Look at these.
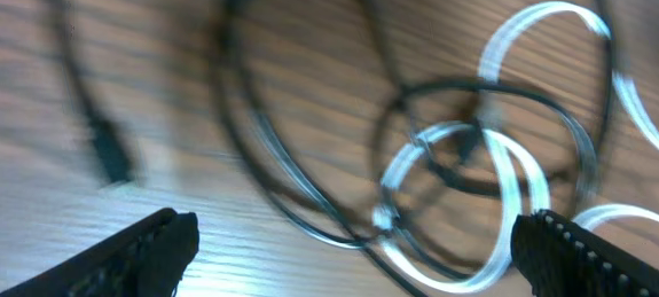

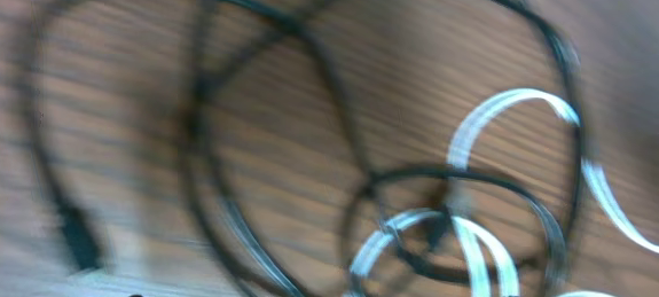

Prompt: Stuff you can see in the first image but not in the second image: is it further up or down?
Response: Down.

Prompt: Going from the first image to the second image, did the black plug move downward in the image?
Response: Yes.

